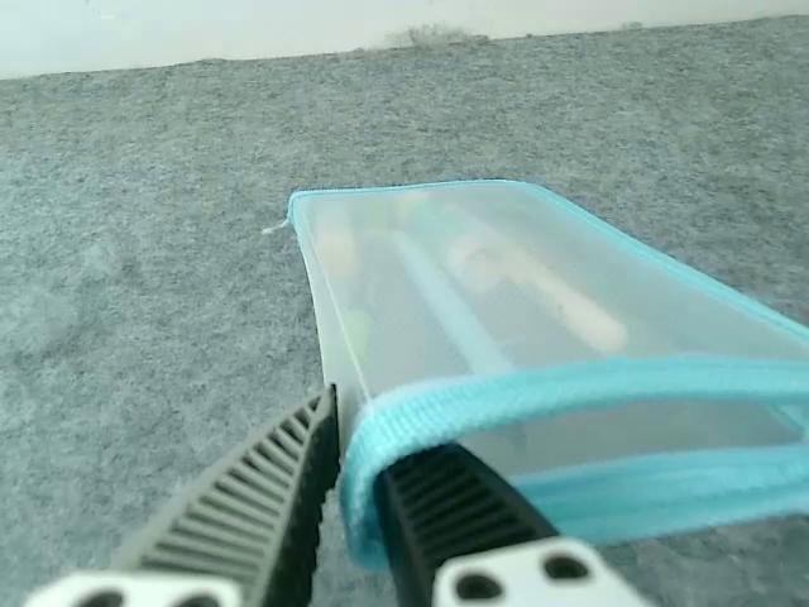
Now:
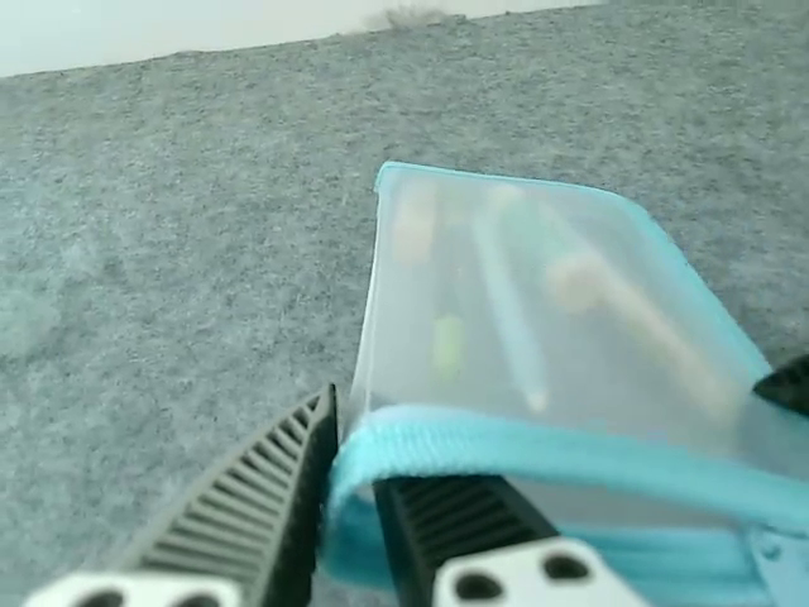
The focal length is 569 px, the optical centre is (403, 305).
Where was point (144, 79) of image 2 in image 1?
[168, 84]
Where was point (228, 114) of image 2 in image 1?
[249, 122]
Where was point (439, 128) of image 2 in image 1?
[457, 146]
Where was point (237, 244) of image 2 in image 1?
[254, 251]
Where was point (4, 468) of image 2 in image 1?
[16, 462]
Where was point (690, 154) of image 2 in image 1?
[704, 183]
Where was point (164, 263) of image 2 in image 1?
[182, 266]
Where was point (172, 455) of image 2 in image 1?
[183, 457]
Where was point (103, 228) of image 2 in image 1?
[122, 229]
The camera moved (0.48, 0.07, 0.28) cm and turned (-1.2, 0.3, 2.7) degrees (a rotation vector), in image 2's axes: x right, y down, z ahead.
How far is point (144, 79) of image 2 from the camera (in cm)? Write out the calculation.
In image 1: (168, 84)
Lens distortion: small
Corrected for the turn = (168, 84) rotated by (1.2, -0.3, -2.7) degrees = (152, 81)
Disparity in x = 152 - 144 = 8 px, too small to triangulate
Estimated depth ~ 38.7 cm
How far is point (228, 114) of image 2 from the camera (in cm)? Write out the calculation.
In image 1: (249, 122)
Lens distortion: small
Corrected for the turn = (249, 122) rotated by (1.2, -0.3, -2.7) degrees = (236, 116)
Disparity in x = 236 - 228 = 8 px, too small to triangulate
Estimated depth ~ 35.5 cm
